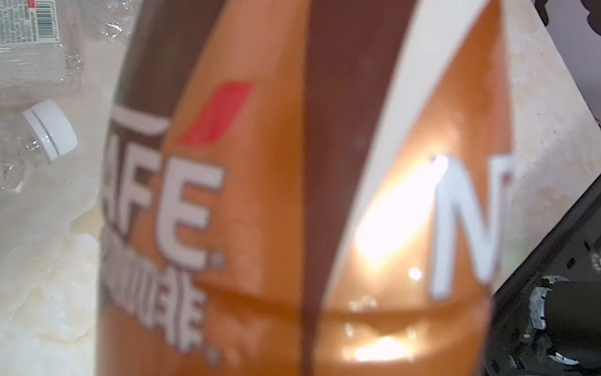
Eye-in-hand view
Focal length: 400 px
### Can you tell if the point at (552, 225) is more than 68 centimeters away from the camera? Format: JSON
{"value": false}

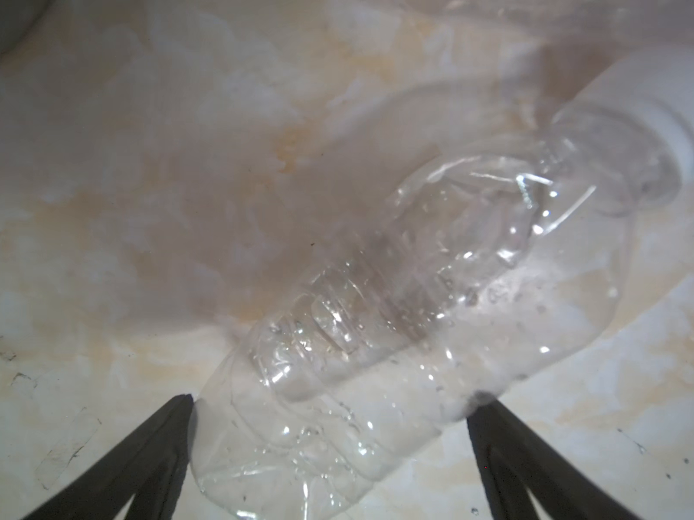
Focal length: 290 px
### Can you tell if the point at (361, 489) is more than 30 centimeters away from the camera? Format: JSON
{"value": false}

